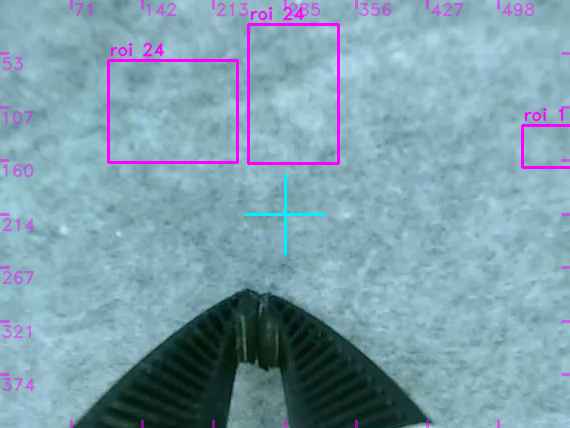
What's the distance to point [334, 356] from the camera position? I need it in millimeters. 98
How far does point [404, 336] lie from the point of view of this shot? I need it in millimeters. 146
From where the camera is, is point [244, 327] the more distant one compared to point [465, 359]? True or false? False.
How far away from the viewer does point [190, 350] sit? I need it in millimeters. 101
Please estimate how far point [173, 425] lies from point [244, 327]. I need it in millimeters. 32
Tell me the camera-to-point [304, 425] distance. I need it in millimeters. 83
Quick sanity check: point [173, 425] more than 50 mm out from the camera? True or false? True.
